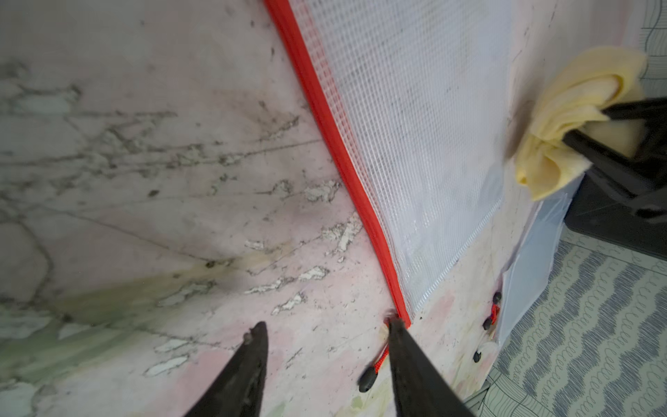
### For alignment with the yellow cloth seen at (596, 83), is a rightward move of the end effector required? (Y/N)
Y

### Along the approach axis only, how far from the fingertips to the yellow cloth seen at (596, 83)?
It's 11.6 centimeters.

